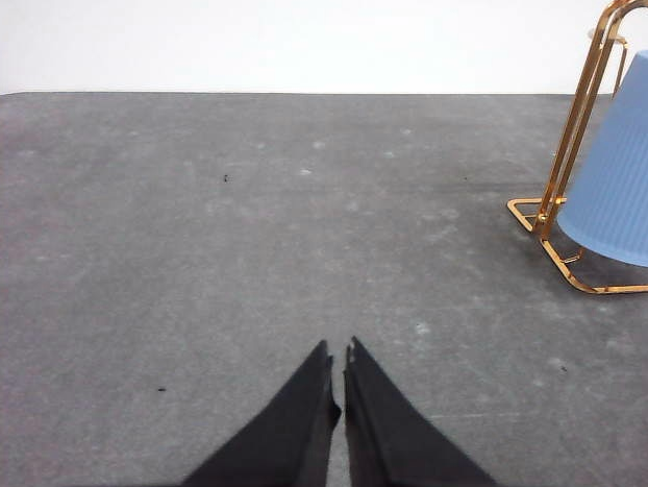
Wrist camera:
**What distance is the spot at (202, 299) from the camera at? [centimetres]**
Approximately 31.1 centimetres

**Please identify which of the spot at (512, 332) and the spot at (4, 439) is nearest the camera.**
The spot at (4, 439)

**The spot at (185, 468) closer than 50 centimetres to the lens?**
Yep

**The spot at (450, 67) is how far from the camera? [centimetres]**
Approximately 68.4 centimetres

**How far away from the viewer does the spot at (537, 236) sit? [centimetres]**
Approximately 38.0 centimetres

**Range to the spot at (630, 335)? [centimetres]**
Approximately 28.8 centimetres

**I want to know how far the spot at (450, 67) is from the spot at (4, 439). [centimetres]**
Approximately 66.5 centimetres

